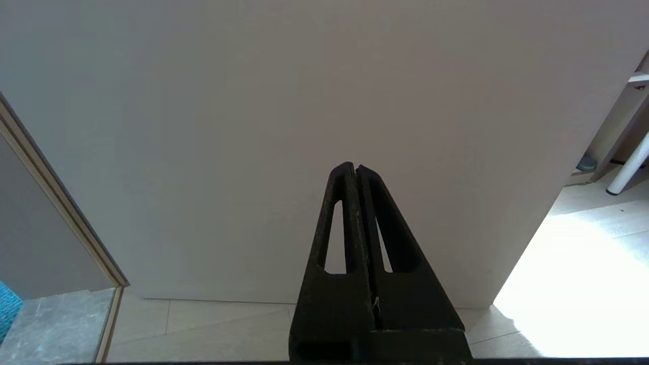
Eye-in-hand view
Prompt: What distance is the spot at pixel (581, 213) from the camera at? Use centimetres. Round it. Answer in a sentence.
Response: From where the picture was taken, the spot at pixel (581, 213) is about 113 cm away.

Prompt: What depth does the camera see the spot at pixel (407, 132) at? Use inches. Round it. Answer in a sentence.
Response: From the viewpoint of this photo, the spot at pixel (407, 132) is 21 in away.

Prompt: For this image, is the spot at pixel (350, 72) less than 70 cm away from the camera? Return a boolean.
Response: true

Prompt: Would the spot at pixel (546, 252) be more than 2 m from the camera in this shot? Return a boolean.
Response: false

